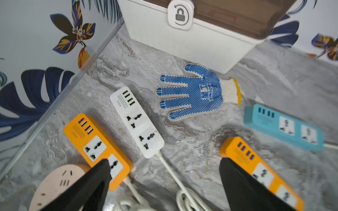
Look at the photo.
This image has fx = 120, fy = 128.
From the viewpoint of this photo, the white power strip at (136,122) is 26 cm away.
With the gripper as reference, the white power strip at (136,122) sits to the left.
